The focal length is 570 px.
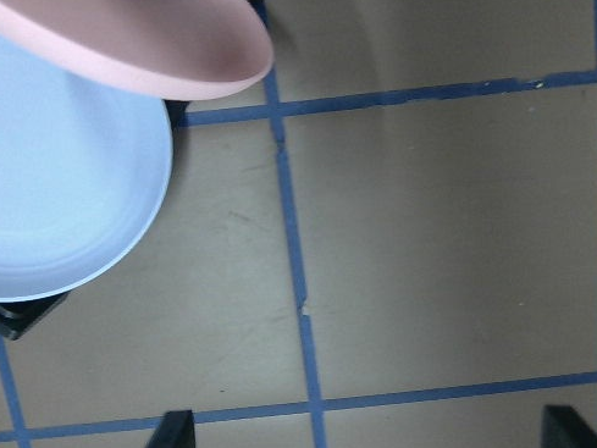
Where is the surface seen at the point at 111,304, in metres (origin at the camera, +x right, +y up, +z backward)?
(-0.145, -0.063, -0.447)

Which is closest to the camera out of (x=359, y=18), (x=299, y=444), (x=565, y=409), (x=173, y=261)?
(x=565, y=409)

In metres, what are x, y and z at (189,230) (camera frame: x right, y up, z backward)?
(-0.082, -0.005, -0.434)

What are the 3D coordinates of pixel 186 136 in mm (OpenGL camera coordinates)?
(-82, 65, -419)

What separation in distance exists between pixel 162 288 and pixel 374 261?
0.165 metres

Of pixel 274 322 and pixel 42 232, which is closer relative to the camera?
pixel 42 232

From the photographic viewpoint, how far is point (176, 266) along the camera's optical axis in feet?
1.443

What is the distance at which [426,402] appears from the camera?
0.459 meters

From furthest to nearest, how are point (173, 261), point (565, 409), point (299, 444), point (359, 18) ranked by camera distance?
point (299, 444)
point (173, 261)
point (359, 18)
point (565, 409)

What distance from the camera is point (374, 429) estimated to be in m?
0.465

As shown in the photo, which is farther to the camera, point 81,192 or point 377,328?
point 377,328

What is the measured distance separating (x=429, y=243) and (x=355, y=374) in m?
0.121

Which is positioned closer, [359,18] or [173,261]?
[359,18]

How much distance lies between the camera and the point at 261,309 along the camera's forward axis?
446 mm

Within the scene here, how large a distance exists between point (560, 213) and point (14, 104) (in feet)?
1.348

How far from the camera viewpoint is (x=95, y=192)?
0.410m

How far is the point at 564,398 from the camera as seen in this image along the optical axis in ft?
1.501

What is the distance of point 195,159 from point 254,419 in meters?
0.215

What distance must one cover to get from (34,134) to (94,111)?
0.160ft

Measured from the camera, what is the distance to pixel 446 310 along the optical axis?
0.444m

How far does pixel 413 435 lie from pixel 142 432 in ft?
0.729

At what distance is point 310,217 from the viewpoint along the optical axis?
1.413ft

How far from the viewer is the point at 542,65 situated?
0.406 m
